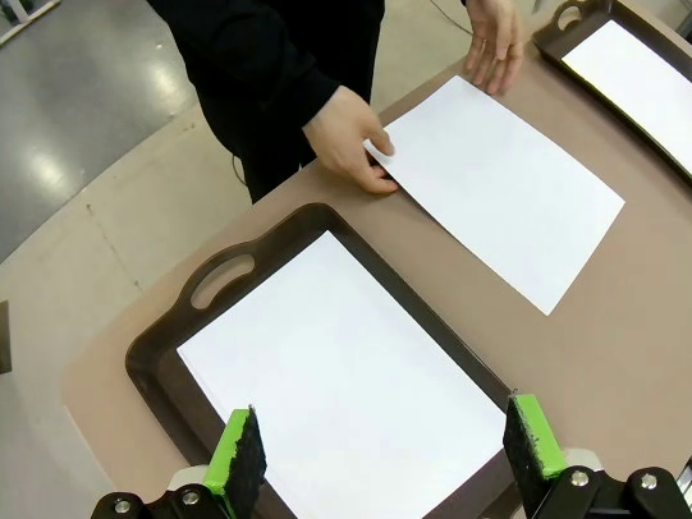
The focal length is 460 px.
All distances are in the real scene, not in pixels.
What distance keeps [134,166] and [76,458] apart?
3.631 ft

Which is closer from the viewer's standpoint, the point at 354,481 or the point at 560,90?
the point at 354,481

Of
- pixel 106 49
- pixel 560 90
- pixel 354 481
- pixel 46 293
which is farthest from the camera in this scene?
pixel 106 49

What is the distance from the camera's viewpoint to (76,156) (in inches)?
67.42

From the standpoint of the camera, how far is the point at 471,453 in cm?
43.1

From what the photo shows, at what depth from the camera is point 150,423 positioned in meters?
0.457

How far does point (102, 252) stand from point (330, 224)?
134.2cm

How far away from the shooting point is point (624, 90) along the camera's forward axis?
607 mm

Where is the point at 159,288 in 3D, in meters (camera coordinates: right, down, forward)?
(-0.218, 0.033, 0.508)

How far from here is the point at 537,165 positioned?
22.04 inches

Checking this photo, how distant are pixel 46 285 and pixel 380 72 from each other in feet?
5.163

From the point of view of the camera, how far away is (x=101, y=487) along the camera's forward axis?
1.227 metres

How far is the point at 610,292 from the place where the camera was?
49.5 centimetres

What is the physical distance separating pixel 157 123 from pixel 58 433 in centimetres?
126.1

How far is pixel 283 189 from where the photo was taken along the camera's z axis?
553mm

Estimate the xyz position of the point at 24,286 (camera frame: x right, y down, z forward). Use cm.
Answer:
(-125.3, 10.1, 149.6)

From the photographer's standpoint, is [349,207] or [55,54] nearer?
[349,207]

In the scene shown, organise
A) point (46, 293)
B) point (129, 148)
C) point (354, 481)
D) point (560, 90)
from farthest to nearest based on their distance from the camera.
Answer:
point (129, 148), point (46, 293), point (560, 90), point (354, 481)

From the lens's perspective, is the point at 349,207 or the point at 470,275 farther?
the point at 349,207

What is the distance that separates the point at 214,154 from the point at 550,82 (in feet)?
4.375

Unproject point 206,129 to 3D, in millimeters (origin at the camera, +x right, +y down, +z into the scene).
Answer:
(-549, -511, 1716)

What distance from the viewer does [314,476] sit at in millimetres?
427

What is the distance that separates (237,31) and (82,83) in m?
1.964
